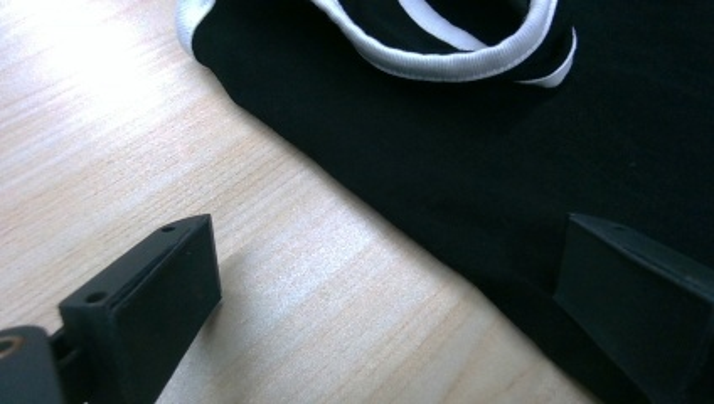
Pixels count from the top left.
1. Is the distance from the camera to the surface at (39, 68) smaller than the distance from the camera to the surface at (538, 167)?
no
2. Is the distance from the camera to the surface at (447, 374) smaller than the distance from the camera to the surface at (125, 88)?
yes
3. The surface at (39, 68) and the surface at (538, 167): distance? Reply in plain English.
About 18.5 cm, straight-line.
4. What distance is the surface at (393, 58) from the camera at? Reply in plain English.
Roughly 11.8 cm.
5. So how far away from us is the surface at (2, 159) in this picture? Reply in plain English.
12.0 cm from the camera.
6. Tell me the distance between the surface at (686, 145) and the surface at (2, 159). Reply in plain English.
My estimate is 22.6 cm.
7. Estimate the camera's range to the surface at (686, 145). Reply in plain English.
Maybe 12.0 cm.
